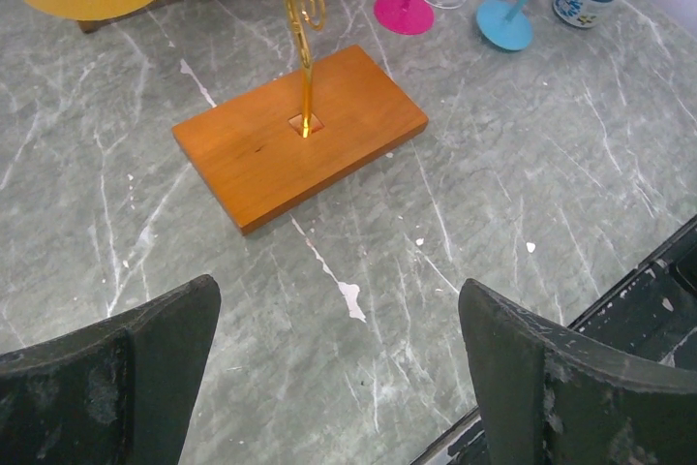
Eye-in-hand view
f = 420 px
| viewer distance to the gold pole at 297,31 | 31.2 cm. |
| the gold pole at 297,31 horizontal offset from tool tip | Left by 3.9 cm. |
